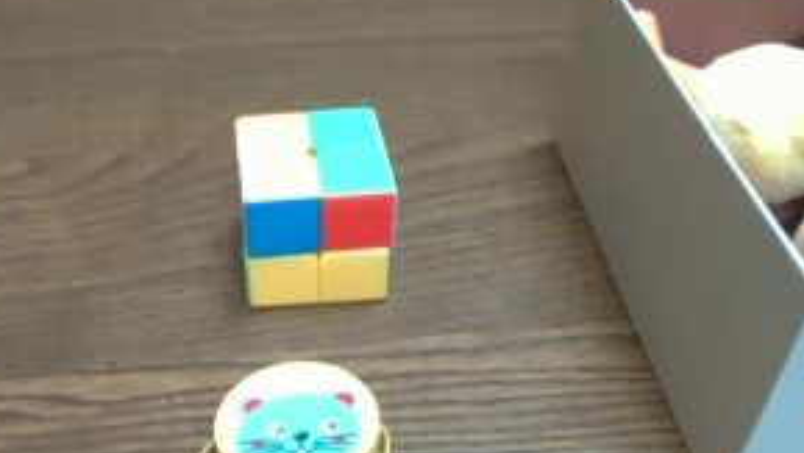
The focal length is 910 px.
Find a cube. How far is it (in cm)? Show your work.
Location: (315, 170)
Edge pixels: (313, 113), (325, 299)
Size in the image = √((325 - 313)² + (299 - 113)²) = 186 px
Real size ≈ 6.5 cm
Depth = focal length · real size / size in the image = 910 · 6.5 / 186 = 31.8 cm
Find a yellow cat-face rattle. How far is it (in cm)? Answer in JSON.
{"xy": [299, 440], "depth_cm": 26.6}
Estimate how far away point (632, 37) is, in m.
0.302
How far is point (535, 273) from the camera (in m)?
0.339
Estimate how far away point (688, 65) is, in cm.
38.0
